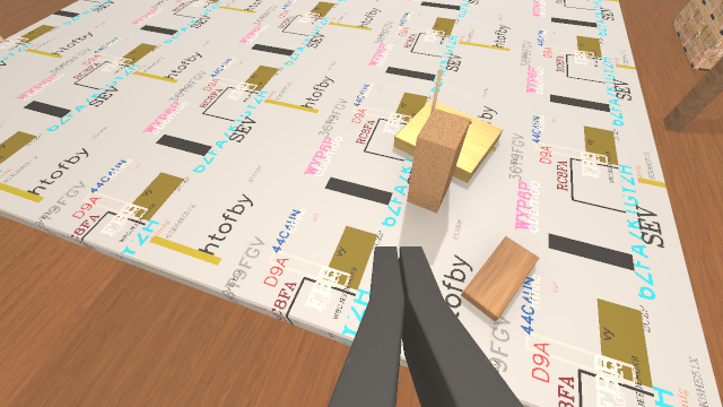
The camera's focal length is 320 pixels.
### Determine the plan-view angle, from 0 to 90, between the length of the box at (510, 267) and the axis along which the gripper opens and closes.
~47°.

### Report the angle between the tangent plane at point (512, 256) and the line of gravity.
~90°.

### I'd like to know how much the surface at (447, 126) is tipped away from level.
~0°.

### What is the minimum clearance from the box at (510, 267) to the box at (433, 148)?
~6.7cm.

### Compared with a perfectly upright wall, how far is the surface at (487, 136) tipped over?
~89°.

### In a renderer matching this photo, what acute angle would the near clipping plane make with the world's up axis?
~55°.

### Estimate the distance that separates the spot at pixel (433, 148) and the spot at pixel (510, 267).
~12.9cm.

